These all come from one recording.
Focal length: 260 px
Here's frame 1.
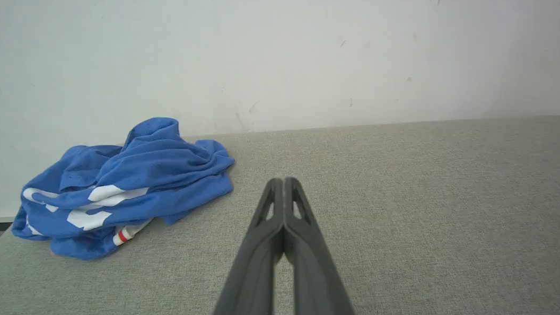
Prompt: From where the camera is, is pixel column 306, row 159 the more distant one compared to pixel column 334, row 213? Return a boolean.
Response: true

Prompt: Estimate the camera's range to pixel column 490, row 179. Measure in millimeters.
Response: 314 mm

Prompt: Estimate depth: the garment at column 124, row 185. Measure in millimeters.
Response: 266 mm

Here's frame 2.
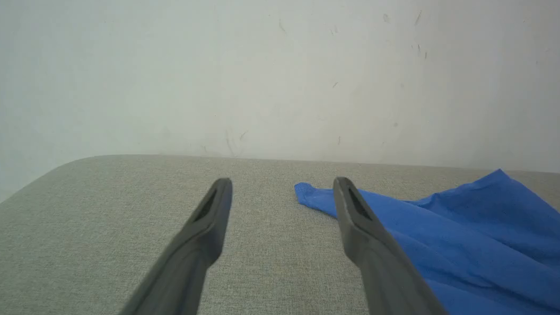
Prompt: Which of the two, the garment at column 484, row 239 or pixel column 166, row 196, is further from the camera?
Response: pixel column 166, row 196

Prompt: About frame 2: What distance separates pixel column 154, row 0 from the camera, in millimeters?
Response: 491 mm

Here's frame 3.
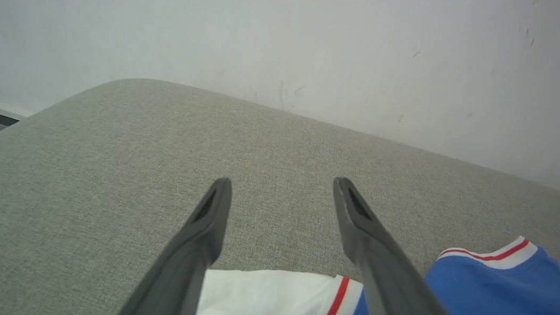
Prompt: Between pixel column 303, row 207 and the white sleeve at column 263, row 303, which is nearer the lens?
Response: the white sleeve at column 263, row 303

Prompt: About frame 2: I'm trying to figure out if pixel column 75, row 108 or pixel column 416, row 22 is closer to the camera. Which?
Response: pixel column 416, row 22

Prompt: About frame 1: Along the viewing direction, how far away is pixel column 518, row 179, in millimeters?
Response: 311 mm

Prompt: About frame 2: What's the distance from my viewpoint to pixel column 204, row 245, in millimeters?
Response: 79 mm

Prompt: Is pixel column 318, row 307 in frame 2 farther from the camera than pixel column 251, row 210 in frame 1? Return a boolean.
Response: false

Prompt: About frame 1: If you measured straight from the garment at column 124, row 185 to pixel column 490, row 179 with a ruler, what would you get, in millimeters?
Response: 421 mm

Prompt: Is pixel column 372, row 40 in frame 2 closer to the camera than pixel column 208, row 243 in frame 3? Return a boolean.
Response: false

